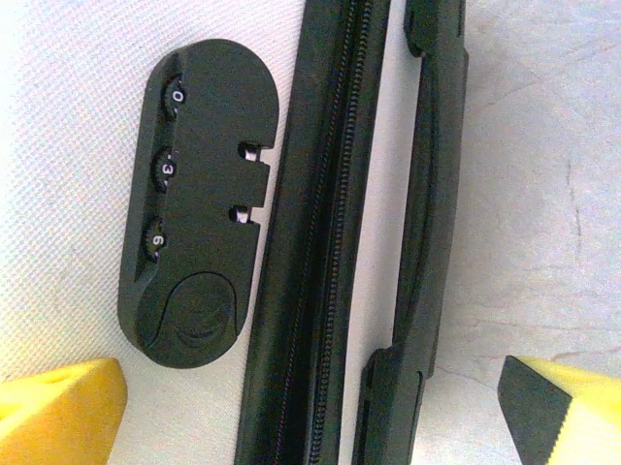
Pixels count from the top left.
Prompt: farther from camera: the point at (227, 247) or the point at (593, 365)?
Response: point at (593, 365)

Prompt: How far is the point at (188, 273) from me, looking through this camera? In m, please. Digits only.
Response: 0.090

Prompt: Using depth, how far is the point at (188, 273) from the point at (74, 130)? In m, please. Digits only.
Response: 0.039

